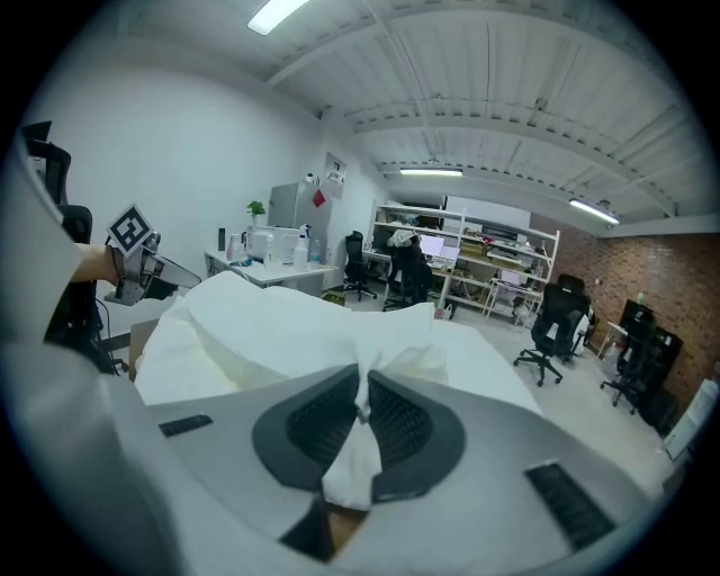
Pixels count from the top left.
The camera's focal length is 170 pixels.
shallower of point [321, 253] and point [338, 225]: point [321, 253]
Distance (point [447, 192], point [321, 253]): 329 centimetres
Distance (point [466, 235], point [338, 225]): 241 centimetres
